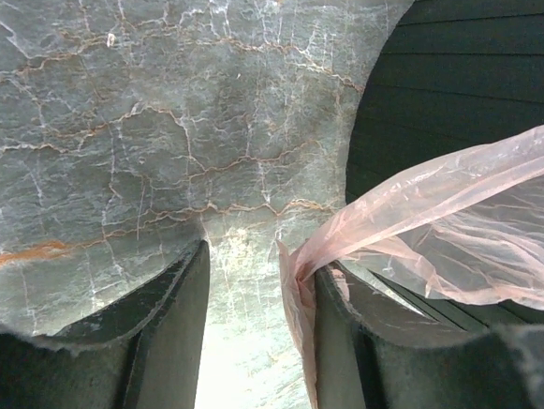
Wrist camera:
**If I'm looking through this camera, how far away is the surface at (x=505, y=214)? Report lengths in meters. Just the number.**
0.129

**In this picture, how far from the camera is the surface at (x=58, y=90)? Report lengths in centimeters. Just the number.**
10.7

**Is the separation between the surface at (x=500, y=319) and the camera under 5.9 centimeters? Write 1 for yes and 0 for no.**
0

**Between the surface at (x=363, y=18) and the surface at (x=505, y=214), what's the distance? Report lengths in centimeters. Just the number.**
9.1

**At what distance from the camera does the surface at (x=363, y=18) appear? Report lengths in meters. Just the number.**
0.161

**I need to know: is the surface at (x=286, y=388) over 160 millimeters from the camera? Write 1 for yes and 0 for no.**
1

